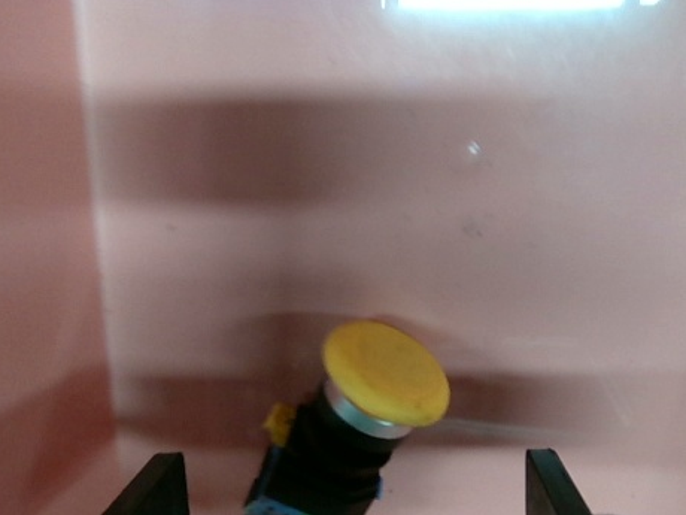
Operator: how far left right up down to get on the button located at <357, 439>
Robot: 0.0 cm left, then 0.6 cm up
